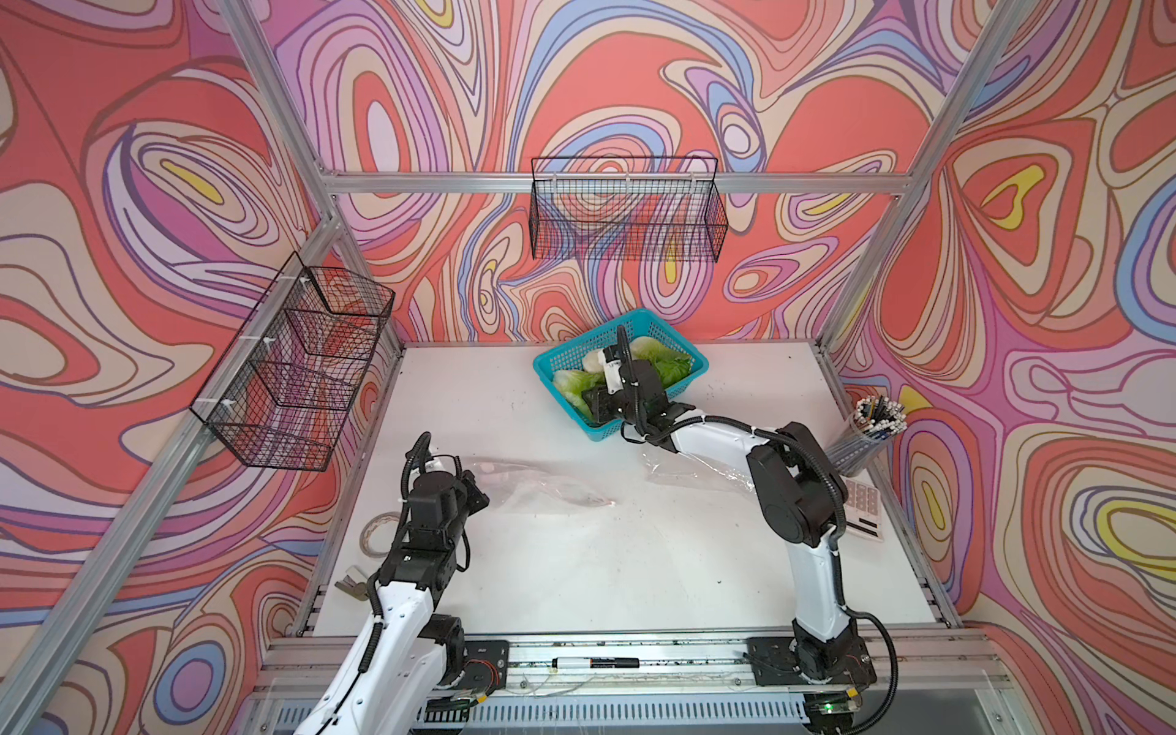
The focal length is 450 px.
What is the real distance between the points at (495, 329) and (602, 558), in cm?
66.9
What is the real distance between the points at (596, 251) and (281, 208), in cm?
62.4
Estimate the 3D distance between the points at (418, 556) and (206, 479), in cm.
34.6
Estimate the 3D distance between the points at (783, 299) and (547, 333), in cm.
62.7
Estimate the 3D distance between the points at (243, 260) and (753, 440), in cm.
83.1
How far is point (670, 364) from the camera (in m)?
1.036
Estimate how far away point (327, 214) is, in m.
0.933
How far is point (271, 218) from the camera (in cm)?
78.7
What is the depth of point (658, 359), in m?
1.030
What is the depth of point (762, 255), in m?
1.065
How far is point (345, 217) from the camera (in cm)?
97.6
